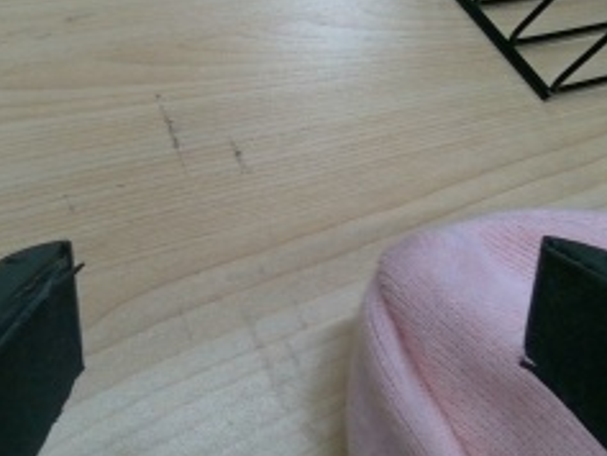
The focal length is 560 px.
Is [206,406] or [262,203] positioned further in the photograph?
[262,203]

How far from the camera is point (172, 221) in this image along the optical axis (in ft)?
0.617

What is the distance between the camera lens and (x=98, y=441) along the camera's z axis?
0.146 meters

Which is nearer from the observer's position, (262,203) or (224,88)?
(262,203)

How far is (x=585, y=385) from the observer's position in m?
0.090

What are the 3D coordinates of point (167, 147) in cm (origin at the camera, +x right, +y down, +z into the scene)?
(-5.1, -3.0, 20.5)

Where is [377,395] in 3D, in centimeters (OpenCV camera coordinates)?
(1.9, 4.4, 14.8)

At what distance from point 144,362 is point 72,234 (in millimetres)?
51

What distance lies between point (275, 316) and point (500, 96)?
152mm

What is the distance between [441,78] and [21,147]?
17.9 cm

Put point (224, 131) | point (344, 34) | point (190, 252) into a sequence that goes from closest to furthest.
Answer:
point (190, 252) → point (224, 131) → point (344, 34)

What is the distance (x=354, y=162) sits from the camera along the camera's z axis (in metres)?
0.219

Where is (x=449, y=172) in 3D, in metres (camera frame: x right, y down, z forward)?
(0.056, -0.022, 0.225)

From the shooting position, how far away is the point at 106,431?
14.8 centimetres

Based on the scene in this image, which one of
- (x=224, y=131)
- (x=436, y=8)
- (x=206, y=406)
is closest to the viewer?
(x=206, y=406)

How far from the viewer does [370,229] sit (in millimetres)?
203

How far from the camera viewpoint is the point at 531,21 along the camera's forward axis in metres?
0.280

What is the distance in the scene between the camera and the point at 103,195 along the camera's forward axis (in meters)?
0.188

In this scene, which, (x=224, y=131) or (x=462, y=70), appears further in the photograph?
(x=462, y=70)

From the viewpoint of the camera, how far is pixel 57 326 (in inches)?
3.32

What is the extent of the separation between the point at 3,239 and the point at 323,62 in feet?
0.493

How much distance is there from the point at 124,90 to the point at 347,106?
91 mm

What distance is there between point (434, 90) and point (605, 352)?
0.599 ft
